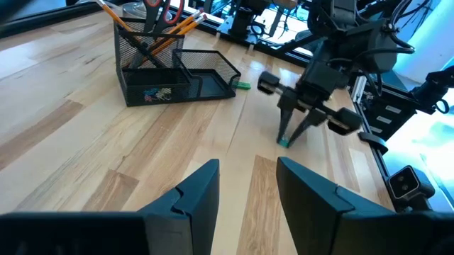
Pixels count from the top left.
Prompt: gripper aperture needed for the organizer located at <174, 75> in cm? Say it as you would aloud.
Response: eleven centimetres

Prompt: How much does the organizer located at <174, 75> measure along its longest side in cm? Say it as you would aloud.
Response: twenty-one centimetres

